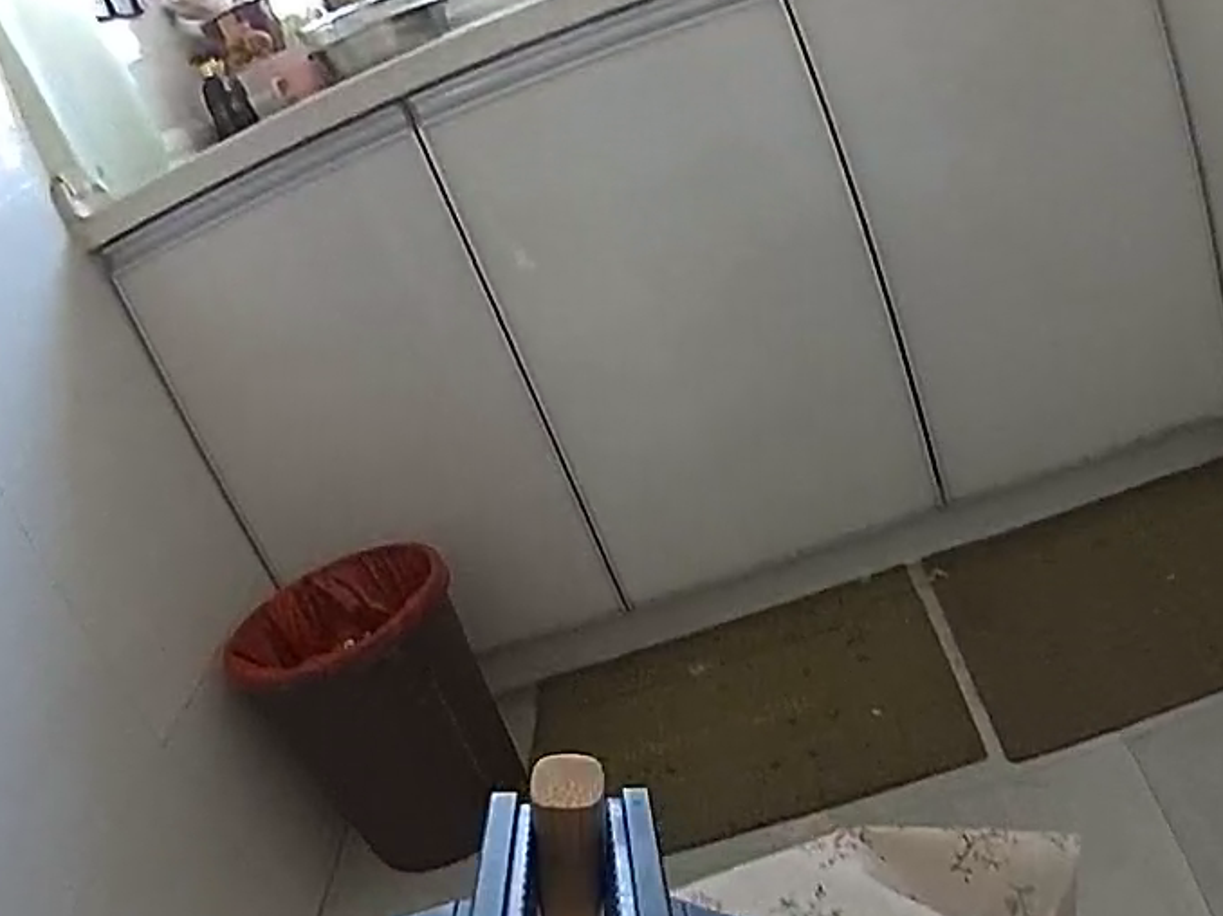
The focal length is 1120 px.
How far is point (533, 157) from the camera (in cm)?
109.9
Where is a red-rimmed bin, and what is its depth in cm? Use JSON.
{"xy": [365, 673], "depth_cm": 107.6}
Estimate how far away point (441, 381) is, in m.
1.228
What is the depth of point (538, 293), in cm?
117.3
